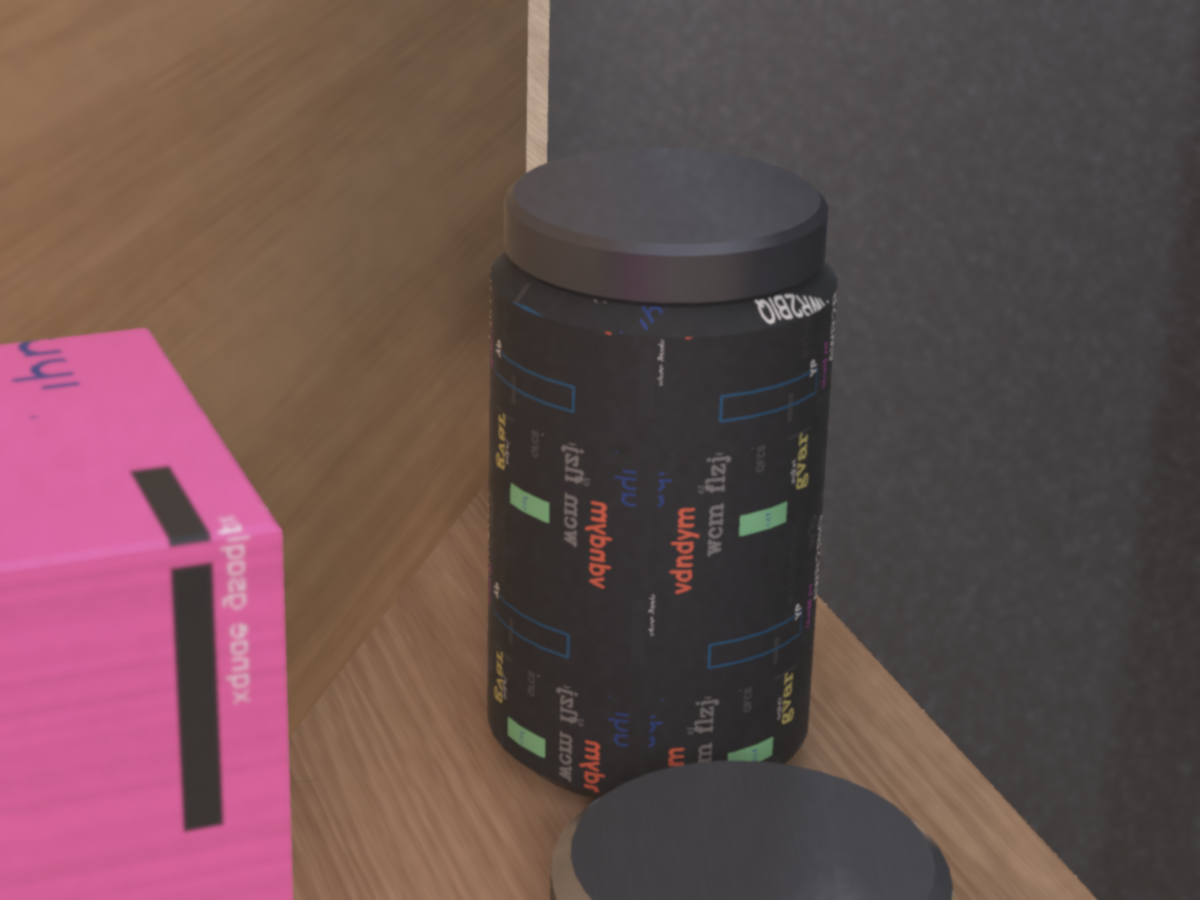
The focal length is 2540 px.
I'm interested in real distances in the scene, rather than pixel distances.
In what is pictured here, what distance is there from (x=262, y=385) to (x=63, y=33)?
0.453ft

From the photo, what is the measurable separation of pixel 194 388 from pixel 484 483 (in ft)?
0.785

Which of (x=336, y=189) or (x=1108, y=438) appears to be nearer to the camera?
(x=336, y=189)

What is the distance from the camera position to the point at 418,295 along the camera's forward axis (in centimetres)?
69.9

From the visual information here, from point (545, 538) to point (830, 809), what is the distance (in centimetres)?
9.4

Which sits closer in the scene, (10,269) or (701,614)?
(10,269)

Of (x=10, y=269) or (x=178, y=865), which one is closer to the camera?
(x=178, y=865)

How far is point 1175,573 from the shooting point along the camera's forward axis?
0.710 metres

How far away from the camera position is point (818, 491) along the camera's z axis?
1.989ft

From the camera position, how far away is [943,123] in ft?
2.672

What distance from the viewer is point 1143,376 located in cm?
71.5

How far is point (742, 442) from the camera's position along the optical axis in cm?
57.7

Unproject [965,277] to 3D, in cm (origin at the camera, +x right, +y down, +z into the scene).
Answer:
(11.7, -5.5, 81.2)

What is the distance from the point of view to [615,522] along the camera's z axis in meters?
0.582

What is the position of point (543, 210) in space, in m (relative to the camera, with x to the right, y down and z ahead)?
(-0.013, -0.055, 0.578)

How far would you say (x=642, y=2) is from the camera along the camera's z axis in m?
1.065

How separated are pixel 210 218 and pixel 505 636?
0.430 ft

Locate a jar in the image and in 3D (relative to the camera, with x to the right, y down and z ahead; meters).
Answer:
[656, 463], at (0.013, 0.003, 0.575)
